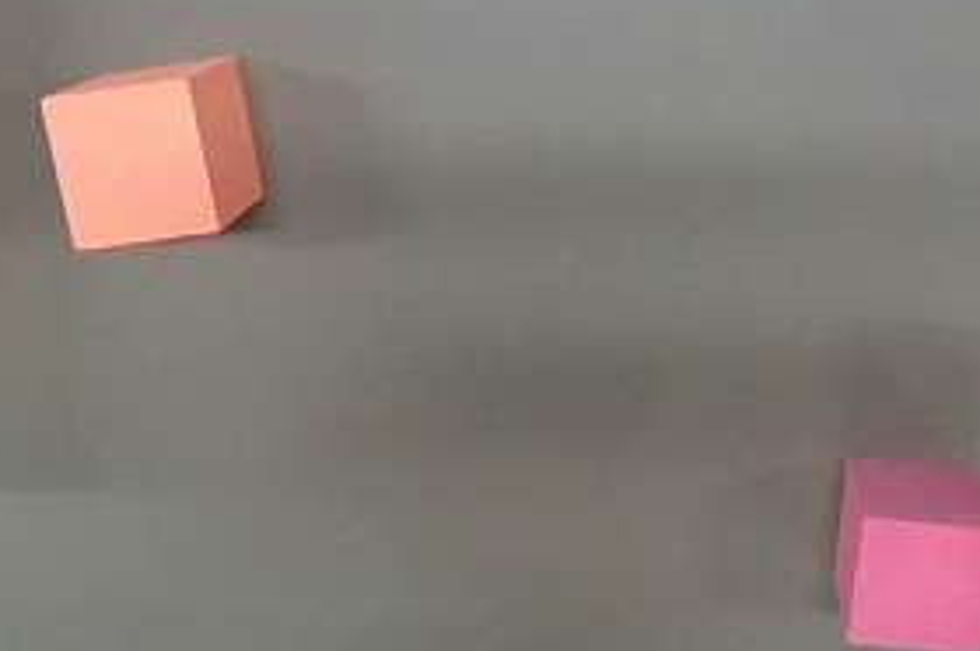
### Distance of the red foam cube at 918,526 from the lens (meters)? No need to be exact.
0.56 m

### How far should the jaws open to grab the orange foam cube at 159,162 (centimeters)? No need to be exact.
8 cm

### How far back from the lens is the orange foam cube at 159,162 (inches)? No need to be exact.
20 in

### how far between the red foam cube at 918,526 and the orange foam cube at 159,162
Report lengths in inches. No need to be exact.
13 in

